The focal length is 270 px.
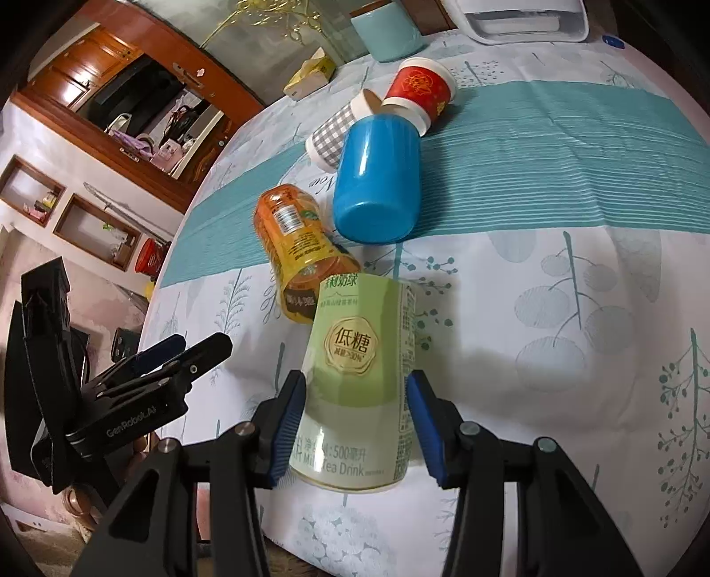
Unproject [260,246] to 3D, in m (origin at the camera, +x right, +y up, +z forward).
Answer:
(-0.116, 0.072, 0.310)

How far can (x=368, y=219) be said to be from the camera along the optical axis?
179 mm

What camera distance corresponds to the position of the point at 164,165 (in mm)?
1094

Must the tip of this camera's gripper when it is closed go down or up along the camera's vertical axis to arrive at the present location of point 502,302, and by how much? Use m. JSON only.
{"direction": "up", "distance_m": 0.038}

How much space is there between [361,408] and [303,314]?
9.2cm

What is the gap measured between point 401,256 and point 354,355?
0.347 feet

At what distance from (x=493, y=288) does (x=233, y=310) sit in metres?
0.267

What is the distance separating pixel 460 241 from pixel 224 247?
333mm

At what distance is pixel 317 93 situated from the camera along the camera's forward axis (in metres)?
0.452

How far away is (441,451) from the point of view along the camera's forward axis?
7.0cm

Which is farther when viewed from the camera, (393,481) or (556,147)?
(556,147)

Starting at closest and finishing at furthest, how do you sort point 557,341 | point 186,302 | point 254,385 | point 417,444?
point 557,341 → point 417,444 → point 254,385 → point 186,302

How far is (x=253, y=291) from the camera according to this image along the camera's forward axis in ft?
0.932

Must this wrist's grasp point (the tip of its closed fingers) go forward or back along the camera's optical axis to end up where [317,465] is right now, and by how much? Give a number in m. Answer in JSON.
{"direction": "back", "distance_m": 0.028}

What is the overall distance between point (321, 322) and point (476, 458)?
93mm

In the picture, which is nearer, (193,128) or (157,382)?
(157,382)

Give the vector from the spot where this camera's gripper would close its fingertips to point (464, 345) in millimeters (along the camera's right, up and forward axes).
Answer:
(64, 13, 25)

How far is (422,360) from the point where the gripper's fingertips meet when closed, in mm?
54

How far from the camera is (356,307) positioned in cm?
12.7

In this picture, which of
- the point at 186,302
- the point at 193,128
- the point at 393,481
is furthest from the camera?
the point at 193,128

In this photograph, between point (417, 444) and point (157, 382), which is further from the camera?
point (417, 444)

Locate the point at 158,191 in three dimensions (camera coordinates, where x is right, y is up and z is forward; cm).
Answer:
(-101.5, 58.9, 102.9)

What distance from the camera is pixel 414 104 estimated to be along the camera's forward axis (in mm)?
195

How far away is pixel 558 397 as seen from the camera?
113 mm

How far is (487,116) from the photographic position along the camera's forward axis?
202mm

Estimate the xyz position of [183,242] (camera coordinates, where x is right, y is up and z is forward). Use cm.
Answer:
(-38.8, 14.3, 51.1)

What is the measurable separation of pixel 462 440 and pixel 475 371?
0.270 ft
